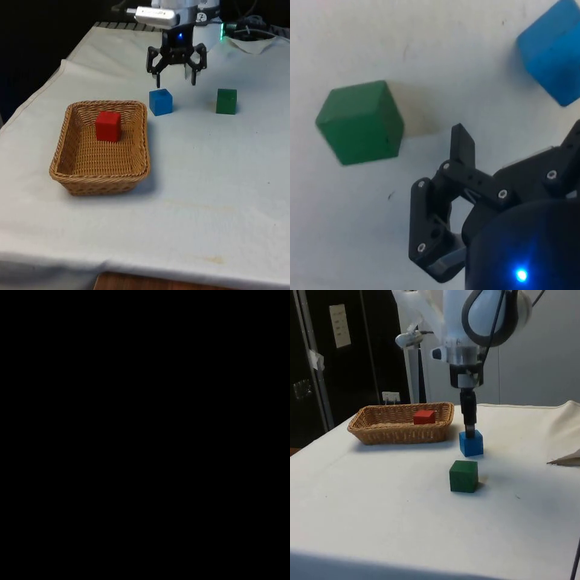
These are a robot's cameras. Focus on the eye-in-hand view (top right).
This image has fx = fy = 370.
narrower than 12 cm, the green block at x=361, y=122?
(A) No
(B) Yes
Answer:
B
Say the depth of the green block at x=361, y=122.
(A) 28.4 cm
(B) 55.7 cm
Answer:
A
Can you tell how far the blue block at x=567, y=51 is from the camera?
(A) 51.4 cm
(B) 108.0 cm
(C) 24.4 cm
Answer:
C
